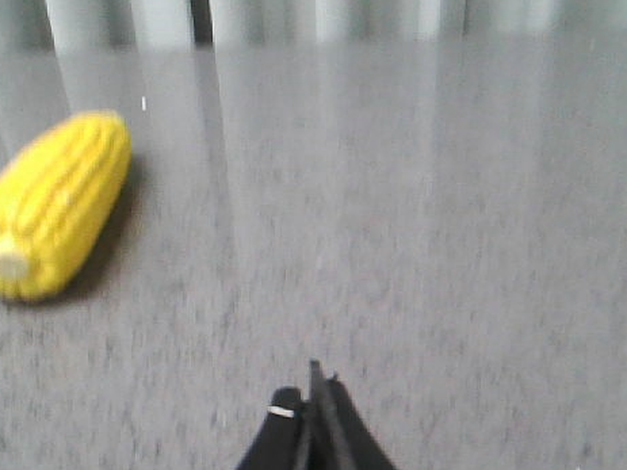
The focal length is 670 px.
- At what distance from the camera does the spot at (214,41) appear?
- Approximately 74.1 cm.
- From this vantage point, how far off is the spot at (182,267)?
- Close to 31.5 cm.
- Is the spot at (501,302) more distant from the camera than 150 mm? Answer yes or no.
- yes
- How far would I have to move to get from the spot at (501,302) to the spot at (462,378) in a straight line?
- About 5.4 cm apart.
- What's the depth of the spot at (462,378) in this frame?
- 23.8 cm or so.
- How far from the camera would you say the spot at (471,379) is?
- The spot at (471,379) sits about 23.7 cm away.
